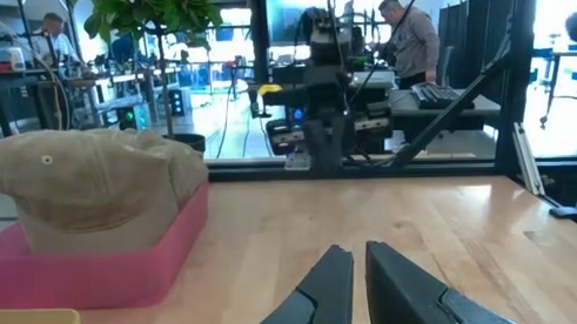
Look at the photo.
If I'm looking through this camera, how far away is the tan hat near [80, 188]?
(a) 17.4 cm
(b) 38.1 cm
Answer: b
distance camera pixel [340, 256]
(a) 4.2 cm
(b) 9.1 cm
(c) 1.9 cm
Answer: b
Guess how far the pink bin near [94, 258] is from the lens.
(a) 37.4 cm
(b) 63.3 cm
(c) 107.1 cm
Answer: a
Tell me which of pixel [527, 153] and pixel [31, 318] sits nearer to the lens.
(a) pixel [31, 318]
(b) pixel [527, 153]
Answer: a
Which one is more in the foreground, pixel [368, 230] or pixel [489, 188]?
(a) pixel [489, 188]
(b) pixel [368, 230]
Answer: b
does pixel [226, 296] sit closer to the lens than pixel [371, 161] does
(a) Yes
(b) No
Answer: a
